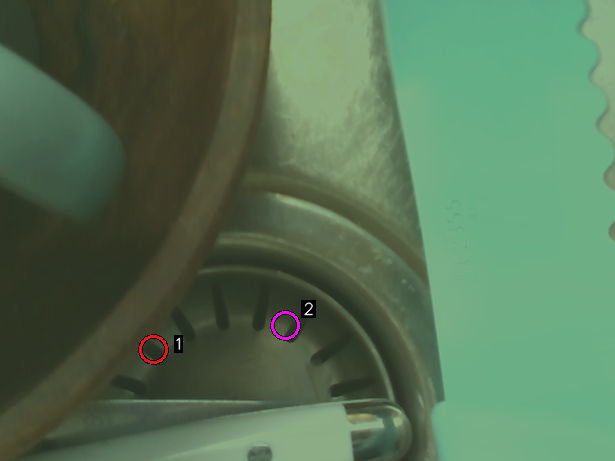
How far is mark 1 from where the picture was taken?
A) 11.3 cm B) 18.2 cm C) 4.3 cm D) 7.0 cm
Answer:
B)
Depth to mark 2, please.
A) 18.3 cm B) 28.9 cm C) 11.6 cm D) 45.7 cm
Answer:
A)
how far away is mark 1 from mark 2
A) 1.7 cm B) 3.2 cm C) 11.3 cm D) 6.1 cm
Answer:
B)
